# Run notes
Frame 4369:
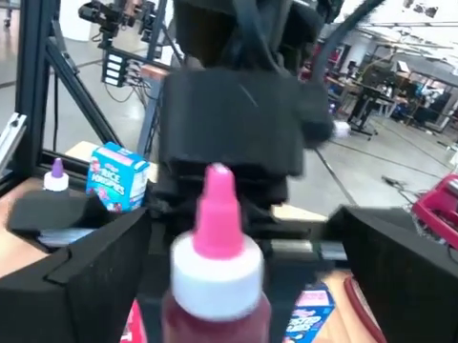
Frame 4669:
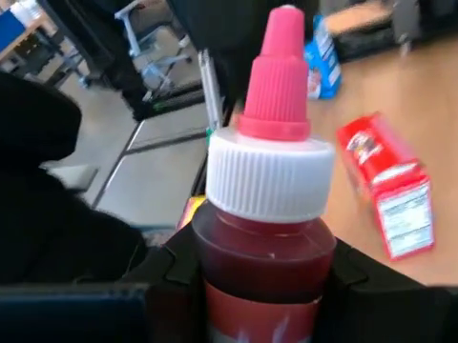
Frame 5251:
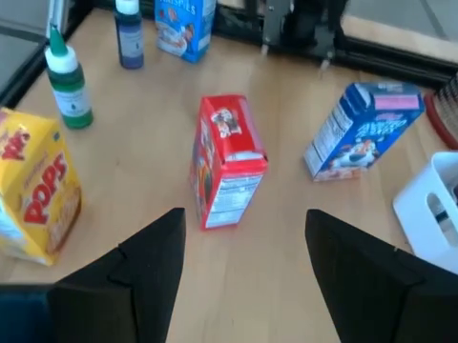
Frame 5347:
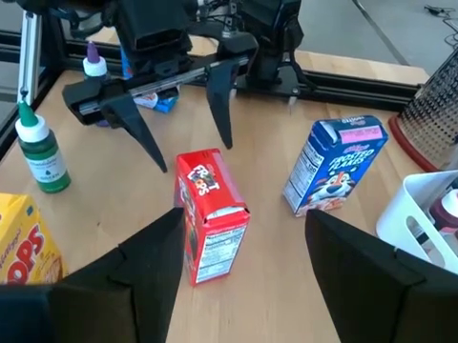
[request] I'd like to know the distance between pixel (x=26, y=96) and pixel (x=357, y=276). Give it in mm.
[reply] 529mm
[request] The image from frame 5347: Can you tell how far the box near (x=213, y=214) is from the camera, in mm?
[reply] 229mm
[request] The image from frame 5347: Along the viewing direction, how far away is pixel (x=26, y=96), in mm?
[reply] 457mm
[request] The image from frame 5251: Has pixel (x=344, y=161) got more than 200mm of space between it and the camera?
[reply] yes
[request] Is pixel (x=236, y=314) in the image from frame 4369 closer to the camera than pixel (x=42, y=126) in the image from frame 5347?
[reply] yes
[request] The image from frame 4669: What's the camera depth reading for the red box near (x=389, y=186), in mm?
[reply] 221mm
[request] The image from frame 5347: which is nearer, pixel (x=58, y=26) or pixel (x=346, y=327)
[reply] pixel (x=346, y=327)
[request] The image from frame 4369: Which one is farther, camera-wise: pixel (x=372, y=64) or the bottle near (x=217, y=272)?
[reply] pixel (x=372, y=64)
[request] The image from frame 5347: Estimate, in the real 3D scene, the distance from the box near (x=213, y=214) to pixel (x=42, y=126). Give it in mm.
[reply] 205mm
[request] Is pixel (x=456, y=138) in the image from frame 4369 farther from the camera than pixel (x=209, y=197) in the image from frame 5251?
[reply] yes
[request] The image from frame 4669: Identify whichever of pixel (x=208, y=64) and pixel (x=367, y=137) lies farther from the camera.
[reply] pixel (x=208, y=64)
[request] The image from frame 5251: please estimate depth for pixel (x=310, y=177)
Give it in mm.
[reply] 392mm
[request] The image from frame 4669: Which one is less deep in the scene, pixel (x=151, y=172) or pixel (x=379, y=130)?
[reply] pixel (x=379, y=130)
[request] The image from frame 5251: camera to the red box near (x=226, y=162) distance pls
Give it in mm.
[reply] 228mm
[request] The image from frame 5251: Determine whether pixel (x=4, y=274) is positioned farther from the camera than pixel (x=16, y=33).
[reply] no
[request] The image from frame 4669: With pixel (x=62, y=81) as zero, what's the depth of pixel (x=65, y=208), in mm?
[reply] -2986mm
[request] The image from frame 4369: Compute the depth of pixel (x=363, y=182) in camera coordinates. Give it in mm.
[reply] 3558mm
